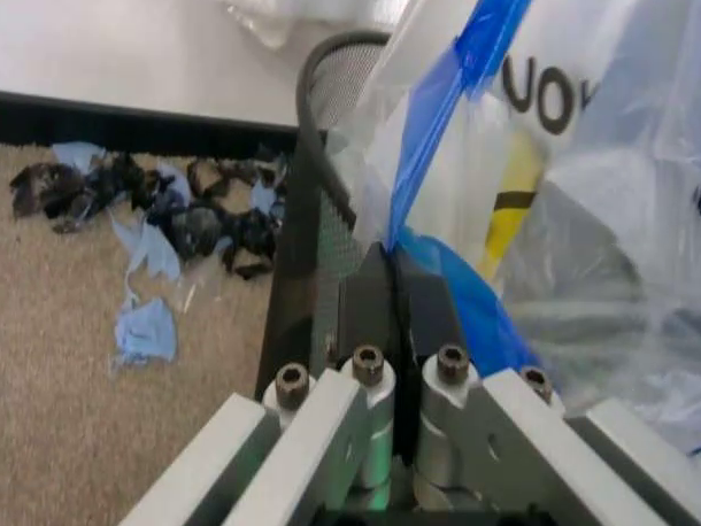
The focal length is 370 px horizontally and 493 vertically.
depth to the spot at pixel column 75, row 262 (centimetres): 38.4
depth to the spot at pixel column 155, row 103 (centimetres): 46.6
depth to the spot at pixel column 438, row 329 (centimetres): 9.3
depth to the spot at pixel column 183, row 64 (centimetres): 45.2
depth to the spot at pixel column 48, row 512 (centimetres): 28.0
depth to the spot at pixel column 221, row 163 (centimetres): 53.0
